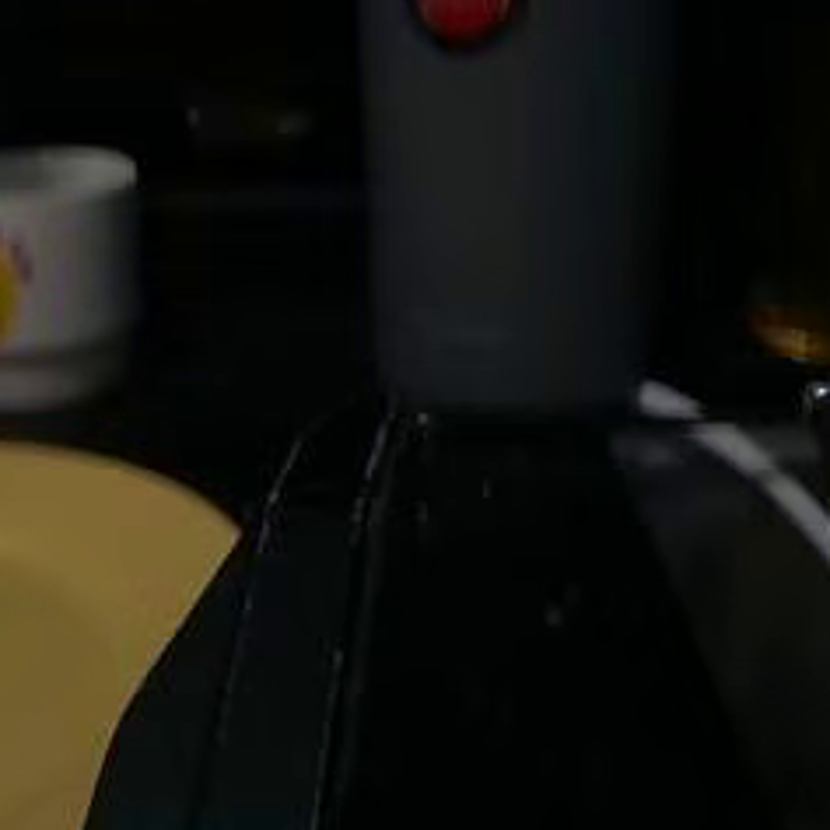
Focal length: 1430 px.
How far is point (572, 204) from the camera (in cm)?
50.7
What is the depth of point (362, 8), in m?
0.515
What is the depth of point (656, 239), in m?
0.541
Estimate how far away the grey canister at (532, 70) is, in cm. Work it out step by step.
True size ≈ 10.8 cm
Edge pixels: (365, 70), (667, 70)
Size in the image = 667 - 365 = 302 px
Distance from the camera = focal length * true size / size in the image = 1430 * 10.8 / 302 = 51.1 cm
